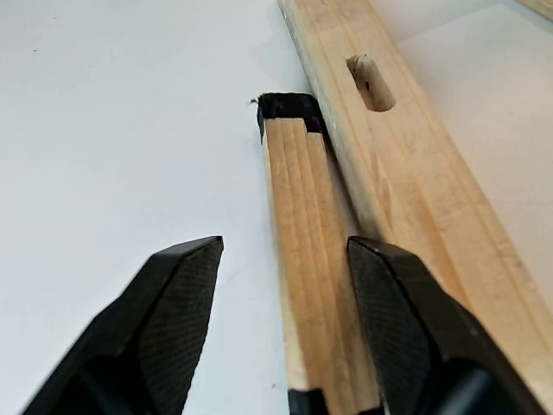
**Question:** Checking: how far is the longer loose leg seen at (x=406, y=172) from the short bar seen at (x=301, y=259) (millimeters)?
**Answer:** 51 mm

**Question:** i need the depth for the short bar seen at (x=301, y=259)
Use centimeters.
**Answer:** 9.3 cm

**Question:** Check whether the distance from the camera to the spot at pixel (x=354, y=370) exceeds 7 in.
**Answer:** no

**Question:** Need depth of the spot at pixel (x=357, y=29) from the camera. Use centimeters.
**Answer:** 12.7 cm

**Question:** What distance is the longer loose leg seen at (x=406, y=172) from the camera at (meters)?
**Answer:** 0.098 m

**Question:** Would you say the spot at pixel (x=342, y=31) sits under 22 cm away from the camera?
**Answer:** yes

